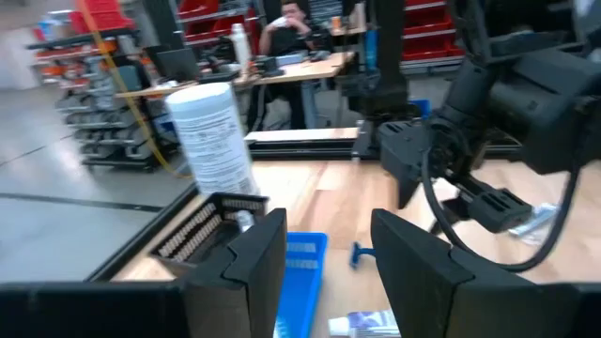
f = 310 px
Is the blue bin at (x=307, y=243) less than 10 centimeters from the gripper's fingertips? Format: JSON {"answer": false}
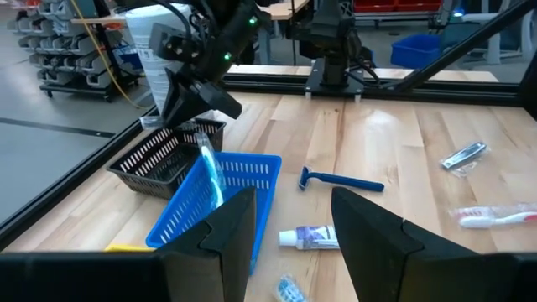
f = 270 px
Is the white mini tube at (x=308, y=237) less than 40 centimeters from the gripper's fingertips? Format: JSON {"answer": true}
